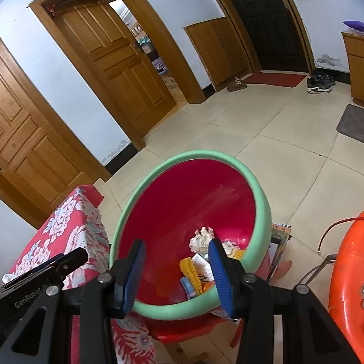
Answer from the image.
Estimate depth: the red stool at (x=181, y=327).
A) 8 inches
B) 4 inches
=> A) 8 inches
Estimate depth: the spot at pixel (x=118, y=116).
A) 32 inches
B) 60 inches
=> B) 60 inches
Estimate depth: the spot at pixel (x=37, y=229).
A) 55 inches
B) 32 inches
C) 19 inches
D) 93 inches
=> A) 55 inches
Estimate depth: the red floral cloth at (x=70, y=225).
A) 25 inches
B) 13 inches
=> B) 13 inches
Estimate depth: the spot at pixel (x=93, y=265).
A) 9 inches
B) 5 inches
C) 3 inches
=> A) 9 inches
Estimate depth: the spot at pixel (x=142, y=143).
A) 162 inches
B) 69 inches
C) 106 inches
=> B) 69 inches
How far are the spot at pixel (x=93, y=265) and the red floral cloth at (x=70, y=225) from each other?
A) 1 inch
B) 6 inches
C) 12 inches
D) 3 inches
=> B) 6 inches
